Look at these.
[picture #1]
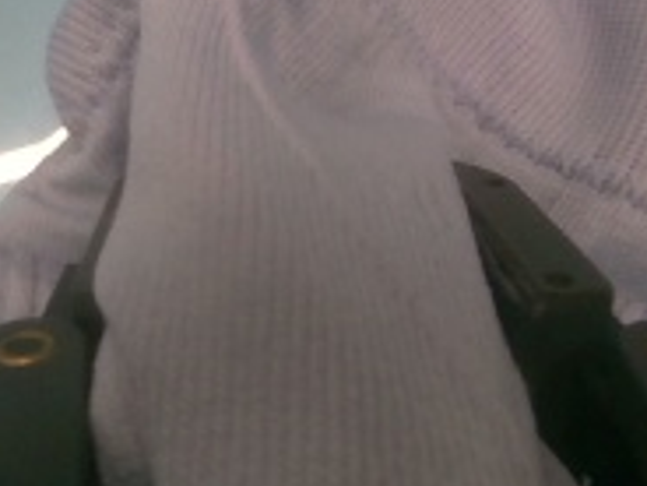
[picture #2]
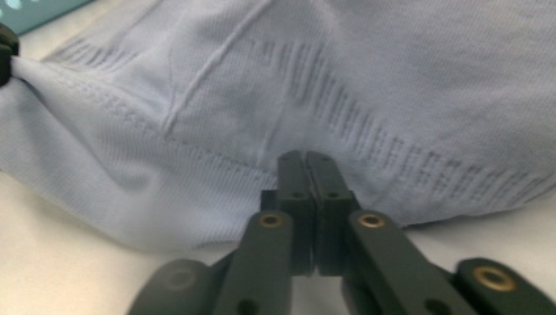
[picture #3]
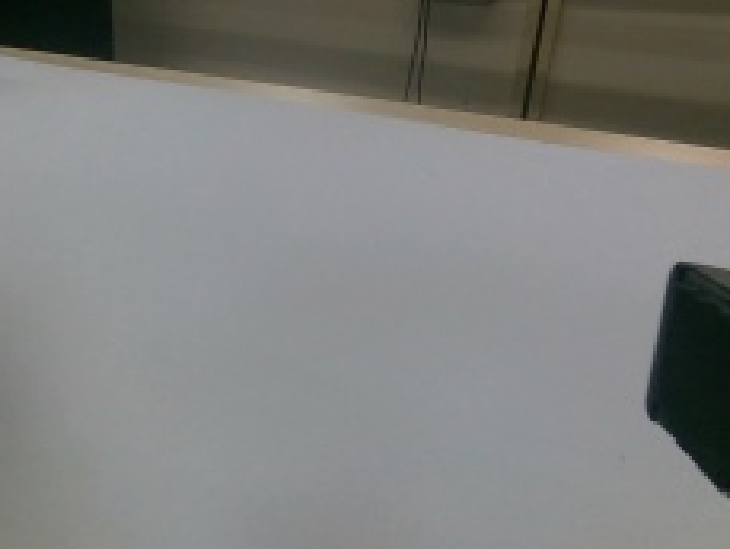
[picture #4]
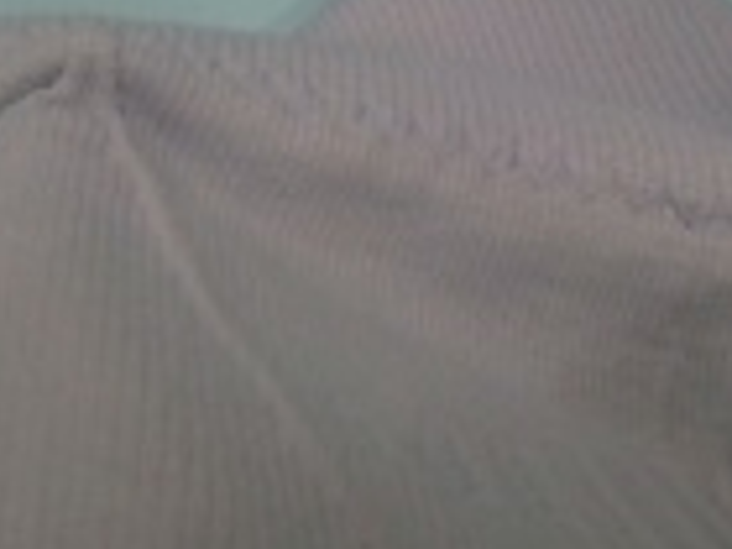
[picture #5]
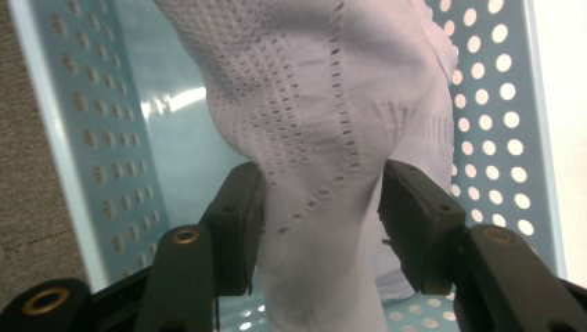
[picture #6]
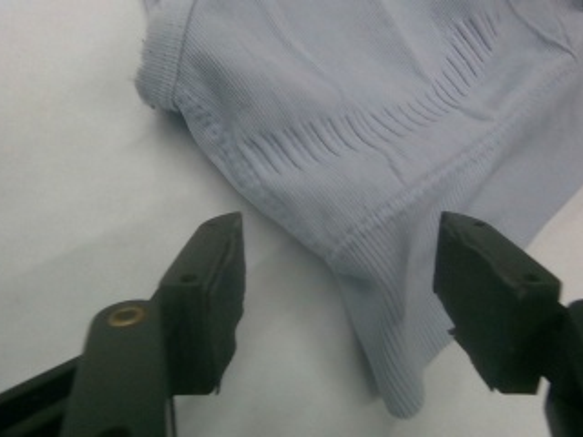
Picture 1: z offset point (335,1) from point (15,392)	2.8 cm
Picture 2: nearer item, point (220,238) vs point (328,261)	point (328,261)
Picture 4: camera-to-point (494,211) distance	11.7 cm
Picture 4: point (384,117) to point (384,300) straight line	1.9 cm
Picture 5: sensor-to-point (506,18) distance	14.8 cm
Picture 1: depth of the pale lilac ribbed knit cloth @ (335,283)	7.5 cm
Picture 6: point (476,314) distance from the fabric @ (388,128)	6.9 cm
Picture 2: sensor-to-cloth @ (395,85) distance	8.8 cm
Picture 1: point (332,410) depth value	6.8 cm
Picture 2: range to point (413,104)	8.8 cm
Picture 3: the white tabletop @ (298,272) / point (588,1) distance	129.4 cm
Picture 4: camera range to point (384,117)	11.9 cm
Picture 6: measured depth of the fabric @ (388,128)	12.8 cm
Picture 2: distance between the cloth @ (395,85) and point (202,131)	6.3 cm
